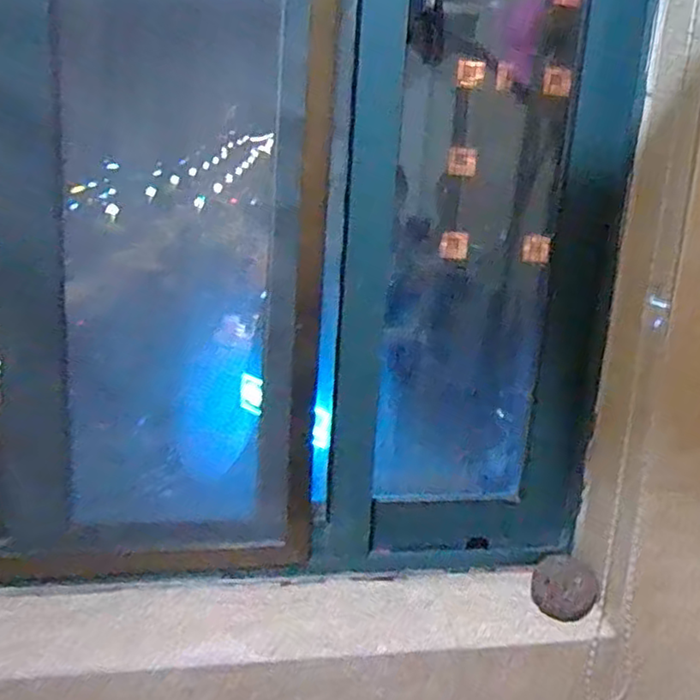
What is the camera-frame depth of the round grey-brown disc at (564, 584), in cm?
80.4
